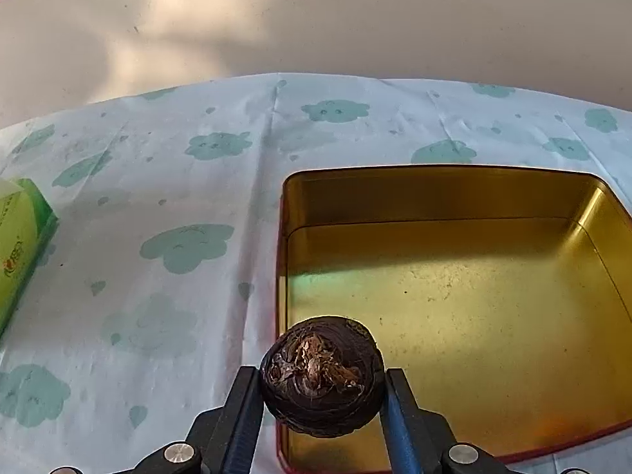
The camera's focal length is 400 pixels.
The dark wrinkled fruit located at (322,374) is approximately 35 mm in width.
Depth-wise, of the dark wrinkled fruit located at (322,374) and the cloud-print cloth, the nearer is the dark wrinkled fruit.
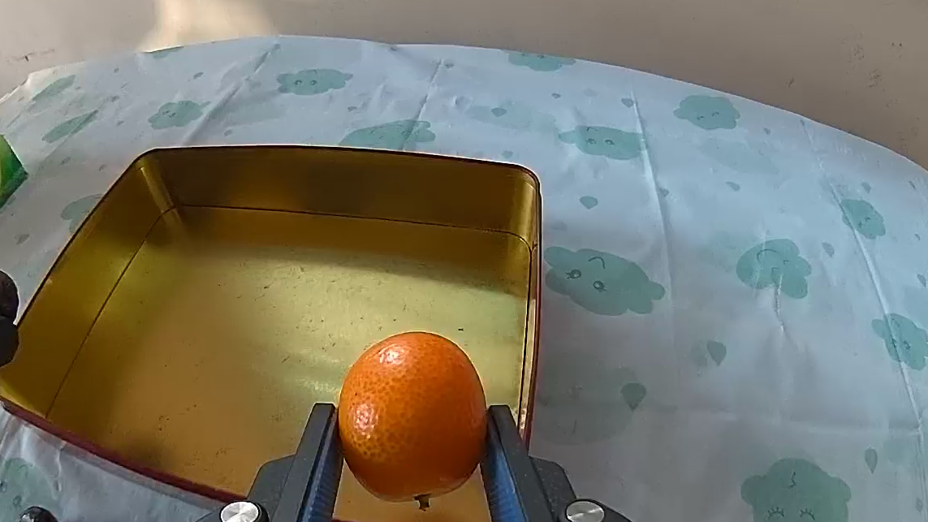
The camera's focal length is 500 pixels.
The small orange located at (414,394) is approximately 32 mm in width.
